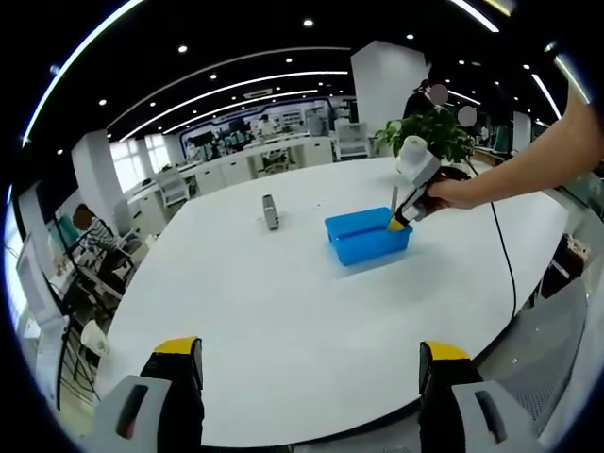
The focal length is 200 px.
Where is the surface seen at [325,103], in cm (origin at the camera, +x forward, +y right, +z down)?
(473.2, 36.3, -413.3)

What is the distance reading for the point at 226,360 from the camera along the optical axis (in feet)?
0.81

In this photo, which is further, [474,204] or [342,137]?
[342,137]

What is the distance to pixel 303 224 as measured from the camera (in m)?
0.55

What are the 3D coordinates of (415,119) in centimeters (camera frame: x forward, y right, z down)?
(55.7, 38.1, -46.6)

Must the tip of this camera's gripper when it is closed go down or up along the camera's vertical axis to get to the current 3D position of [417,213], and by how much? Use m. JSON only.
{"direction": "up", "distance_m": 0.114}

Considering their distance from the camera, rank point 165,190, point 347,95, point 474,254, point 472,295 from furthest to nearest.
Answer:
point 347,95 > point 165,190 > point 474,254 > point 472,295

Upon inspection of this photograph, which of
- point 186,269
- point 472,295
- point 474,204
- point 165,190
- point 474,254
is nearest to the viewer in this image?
point 474,204

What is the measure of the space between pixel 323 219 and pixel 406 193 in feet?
1.11

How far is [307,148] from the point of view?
97.88 inches

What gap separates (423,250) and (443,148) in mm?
419

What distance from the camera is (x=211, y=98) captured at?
384.5cm

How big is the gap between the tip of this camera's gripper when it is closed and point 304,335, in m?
0.18

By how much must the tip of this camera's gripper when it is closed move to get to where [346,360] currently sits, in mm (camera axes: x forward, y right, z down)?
(117, 42, 97)

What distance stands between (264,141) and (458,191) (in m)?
4.76

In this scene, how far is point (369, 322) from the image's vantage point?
10.95 inches

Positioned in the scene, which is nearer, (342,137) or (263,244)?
(263,244)

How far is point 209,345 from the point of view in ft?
0.88

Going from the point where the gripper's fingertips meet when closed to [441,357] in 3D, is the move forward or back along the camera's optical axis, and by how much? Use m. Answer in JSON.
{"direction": "back", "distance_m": 0.042}

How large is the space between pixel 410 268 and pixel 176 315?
1.575ft

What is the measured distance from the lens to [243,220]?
24.81 inches

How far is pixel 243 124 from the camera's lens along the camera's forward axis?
14.460ft

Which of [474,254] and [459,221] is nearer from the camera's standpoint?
[474,254]

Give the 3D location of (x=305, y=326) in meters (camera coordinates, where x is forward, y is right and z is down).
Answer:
(0.289, -0.011, 0.124)

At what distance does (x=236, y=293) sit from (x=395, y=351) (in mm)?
300

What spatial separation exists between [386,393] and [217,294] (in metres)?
0.35

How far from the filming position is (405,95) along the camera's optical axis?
198.9cm
